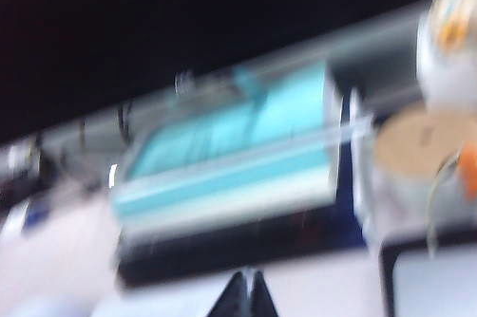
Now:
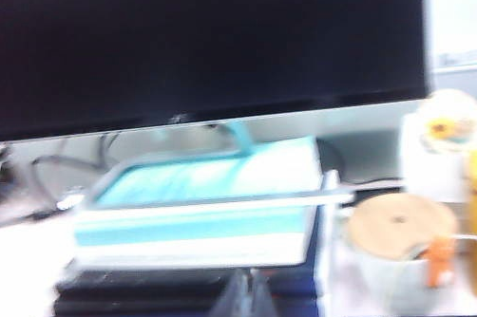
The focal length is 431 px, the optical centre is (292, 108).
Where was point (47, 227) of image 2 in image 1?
[94, 202]
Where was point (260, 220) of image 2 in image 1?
[287, 163]
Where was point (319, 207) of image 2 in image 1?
[345, 135]
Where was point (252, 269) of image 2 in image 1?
[289, 209]
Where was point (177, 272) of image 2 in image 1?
[219, 226]
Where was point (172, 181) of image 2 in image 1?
[194, 140]
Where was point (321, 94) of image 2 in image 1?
[322, 22]
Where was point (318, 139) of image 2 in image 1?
[332, 65]
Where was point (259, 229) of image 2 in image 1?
[288, 171]
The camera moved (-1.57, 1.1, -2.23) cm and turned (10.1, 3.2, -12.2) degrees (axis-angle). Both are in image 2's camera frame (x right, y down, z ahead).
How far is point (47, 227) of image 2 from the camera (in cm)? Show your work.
In image 1: (94, 202)
Lens distortion: small
Without the rotation = (94, 202) rotated by (-10.1, -3.2, 12.2) degrees = (28, 238)
Parallax in x = 28 − 47 = -19 px
Pixels from centre = 28 − 292 = -264 px
Depth = (focal length × move right − pixels from centre × move ahead) ÷ parallax = (431 × (-1.57) − (-264) × (-2.23)) ÷ (-19) = (-676.67 − 588.72) ÷ (-19) = -1265.39 ÷ (-19) = 66.6 cm
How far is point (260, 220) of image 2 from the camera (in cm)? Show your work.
In image 1: (287, 163)
Lens distortion: small
Without the rotation = (287, 163) rotated by (-10.1, -3.2, 12.2) degrees = (242, 237)
Parallax in x = 242 − 260 = -18 px
Pixels from centre = 242 − 292 = -50 px
Depth = (focal length × move right − pixels from centre × move ahead) ÷ parallax = (431 × (-1.57) − (-50) × (-2.23)) ÷ (-18) = (-676.67 − 111.5) ÷ (-18) = -788.17 ÷ (-18) = 43.8 cm
